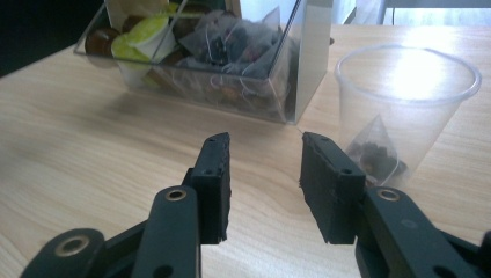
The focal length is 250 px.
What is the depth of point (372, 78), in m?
0.170
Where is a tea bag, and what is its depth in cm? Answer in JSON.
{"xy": [373, 152], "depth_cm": 16.0}
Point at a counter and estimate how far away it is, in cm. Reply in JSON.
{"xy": [87, 144], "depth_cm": 28.9}
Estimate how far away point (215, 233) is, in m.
0.077
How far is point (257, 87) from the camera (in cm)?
21.9
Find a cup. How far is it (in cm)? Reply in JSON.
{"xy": [405, 109], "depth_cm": 12.4}
